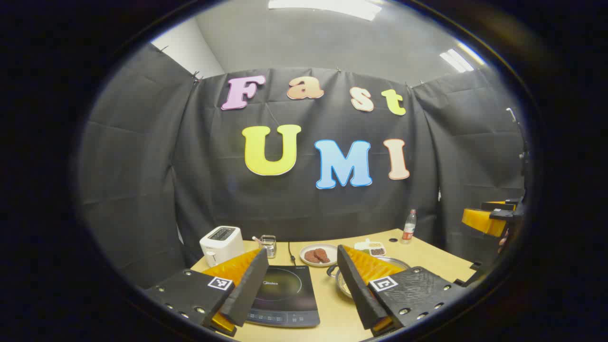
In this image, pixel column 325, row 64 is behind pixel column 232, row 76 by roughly 24 cm.
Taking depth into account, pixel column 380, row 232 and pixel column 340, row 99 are 111 cm apart.
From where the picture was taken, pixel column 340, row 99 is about 92 cm away.
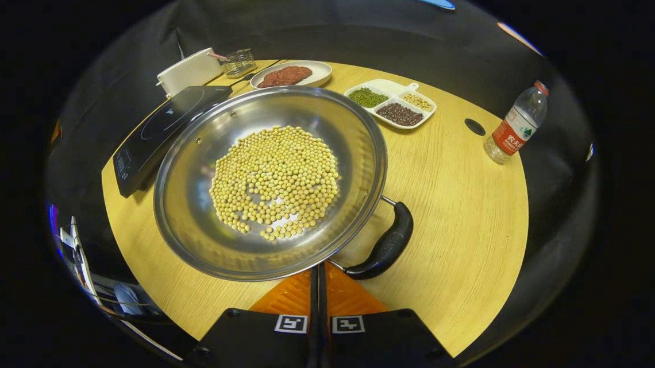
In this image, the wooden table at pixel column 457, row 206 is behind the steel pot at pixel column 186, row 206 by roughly 3 cm.
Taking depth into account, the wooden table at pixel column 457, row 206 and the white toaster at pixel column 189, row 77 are 79 cm apart.
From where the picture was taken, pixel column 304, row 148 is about 22 cm away.
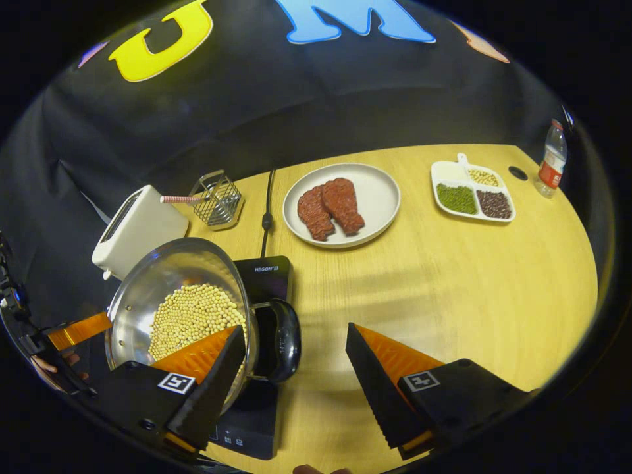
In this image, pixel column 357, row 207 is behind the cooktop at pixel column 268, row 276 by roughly 10 cm.
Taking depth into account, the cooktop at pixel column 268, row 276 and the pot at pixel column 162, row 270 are 17 cm apart.
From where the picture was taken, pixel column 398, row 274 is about 27 cm away.
